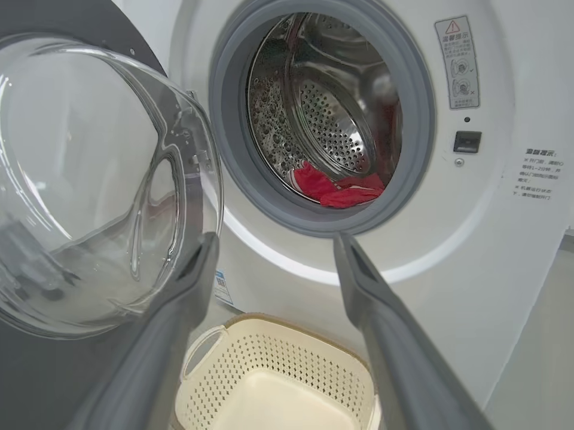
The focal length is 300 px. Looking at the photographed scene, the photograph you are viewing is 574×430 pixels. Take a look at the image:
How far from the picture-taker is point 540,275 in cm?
29.7

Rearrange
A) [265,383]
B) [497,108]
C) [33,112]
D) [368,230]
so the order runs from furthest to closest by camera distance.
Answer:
1. [265,383]
2. [368,230]
3. [497,108]
4. [33,112]

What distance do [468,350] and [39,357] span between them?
45.6cm

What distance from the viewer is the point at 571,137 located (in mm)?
234

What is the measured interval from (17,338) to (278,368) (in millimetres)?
457

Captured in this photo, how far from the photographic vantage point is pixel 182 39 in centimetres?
39.4

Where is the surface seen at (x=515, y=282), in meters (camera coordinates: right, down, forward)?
(0.230, 0.069, 0.313)

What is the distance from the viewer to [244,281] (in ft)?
1.962

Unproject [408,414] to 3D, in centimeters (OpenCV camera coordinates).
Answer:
(2.2, 3.6, 5.5)

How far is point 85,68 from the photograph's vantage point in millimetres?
210

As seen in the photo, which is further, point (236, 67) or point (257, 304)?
point (257, 304)

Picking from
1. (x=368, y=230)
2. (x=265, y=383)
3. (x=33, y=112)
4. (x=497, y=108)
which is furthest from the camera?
(x=265, y=383)

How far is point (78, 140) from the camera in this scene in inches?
7.94

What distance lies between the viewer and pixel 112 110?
22.7cm

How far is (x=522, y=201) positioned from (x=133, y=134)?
347mm

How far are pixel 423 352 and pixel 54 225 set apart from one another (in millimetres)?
221

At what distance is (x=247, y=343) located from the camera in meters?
0.542

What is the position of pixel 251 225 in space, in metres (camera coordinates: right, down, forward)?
(-0.065, 0.018, 0.524)

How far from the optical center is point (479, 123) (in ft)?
0.904

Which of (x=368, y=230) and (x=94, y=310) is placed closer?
(x=94, y=310)

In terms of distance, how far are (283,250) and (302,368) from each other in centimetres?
21.5

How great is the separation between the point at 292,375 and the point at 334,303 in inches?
7.09

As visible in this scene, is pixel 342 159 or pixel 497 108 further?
pixel 342 159
